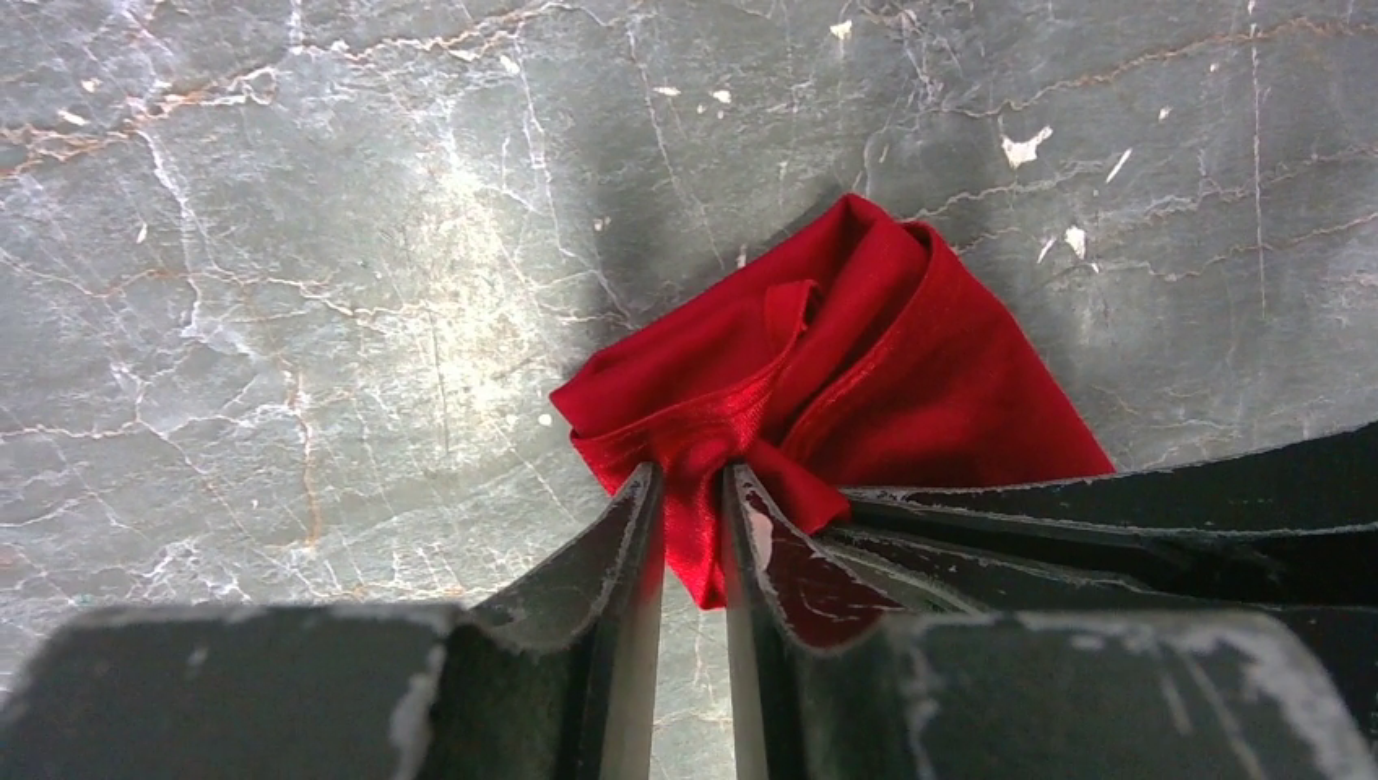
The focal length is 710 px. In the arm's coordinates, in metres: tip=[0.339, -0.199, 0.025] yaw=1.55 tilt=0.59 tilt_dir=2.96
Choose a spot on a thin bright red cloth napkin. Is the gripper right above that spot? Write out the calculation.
Thin bright red cloth napkin: pixel (844, 369)
Going straight down, the gripper lands at: (684, 453)
Error right in the picture ≈ 0.034 m
Error up in the picture ≈ 0.023 m
Picture right, in the arm's axes = (cos(yaw), sin(yaw)) = (cos(1.55), sin(1.55)) = (0.021, 1.000)
Picture up, in the arm's axes = (-sin(yaw), cos(yaw)) = (-1.000, 0.021)
Move = error right × picture right + error up × picture up = 0.034 × (0.021, 1.000) + 0.023 × (-1.000, 0.021) = (-0.022, 0.034) m
Target = tip + move = (0.339, -0.199) + (-0.022, 0.034) = (0.317, -0.165) m
Length of the move = √((-0.022)² + 0.034²) = 0.040 m
Lined up (within 0.02 m)? 0.040 ≥ 0.02, so no
